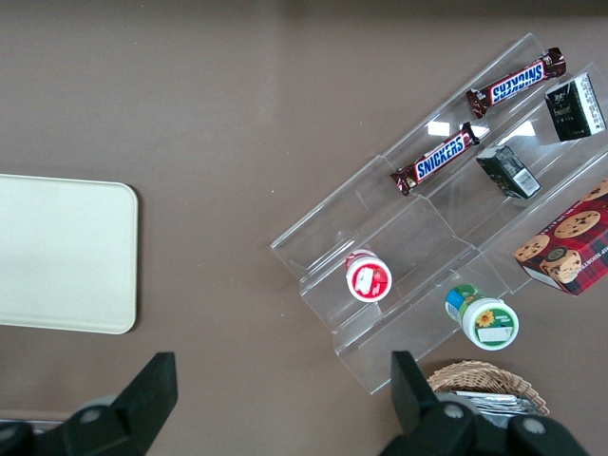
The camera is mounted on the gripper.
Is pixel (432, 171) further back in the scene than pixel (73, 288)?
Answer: nope
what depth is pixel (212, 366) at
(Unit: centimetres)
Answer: 65.1 cm
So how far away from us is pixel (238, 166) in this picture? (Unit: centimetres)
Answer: 60.5 cm
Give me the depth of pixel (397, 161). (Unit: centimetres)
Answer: 58.8 cm
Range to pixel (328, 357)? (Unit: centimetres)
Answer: 63.7 cm
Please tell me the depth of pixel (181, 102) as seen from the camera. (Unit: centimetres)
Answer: 59.7 cm
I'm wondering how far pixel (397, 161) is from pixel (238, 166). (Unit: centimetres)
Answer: 25.1 cm
